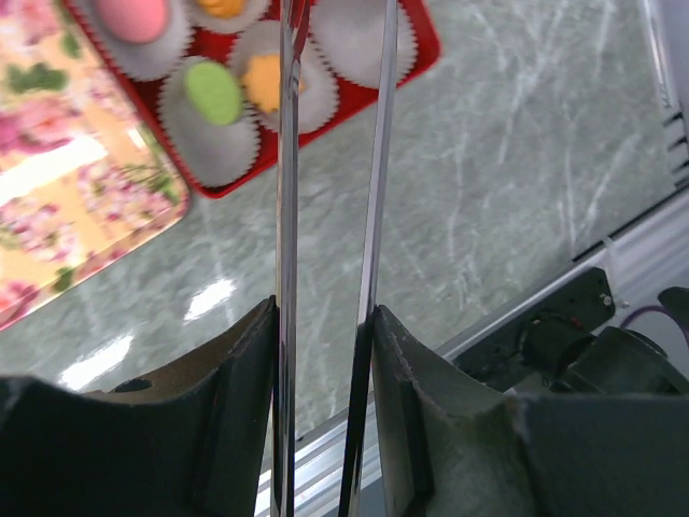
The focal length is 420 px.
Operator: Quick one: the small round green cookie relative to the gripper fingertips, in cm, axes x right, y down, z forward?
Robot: (-8.6, -13.8, 14.4)
